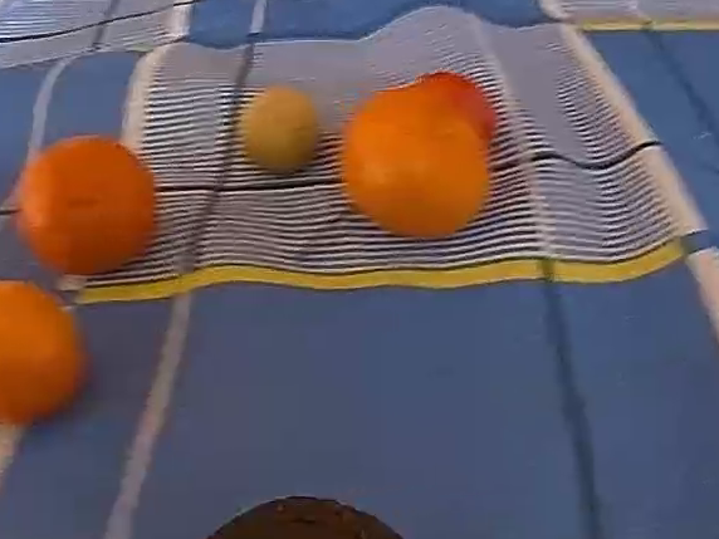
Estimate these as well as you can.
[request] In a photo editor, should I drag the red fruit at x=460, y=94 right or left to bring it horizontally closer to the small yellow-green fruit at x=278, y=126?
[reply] Left
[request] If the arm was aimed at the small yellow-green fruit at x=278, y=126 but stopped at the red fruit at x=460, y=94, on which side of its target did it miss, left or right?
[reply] Right
